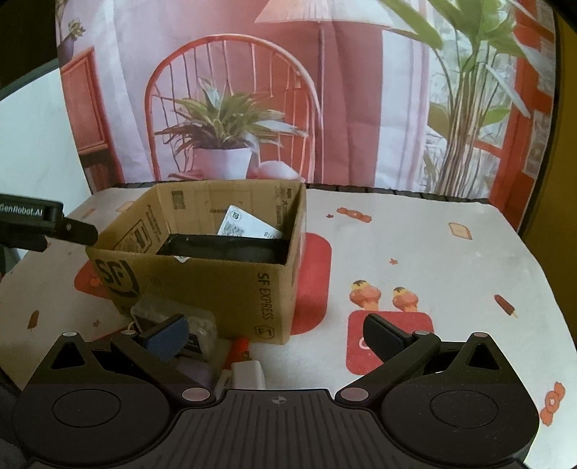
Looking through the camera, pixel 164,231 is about 35.9 cm away.
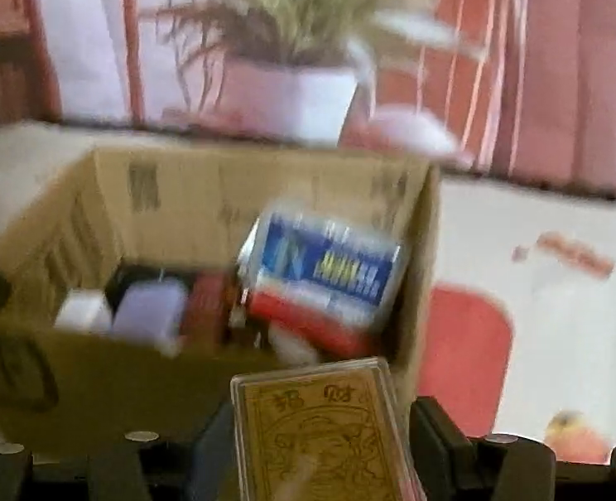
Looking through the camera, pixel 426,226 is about 28.5 cm away.
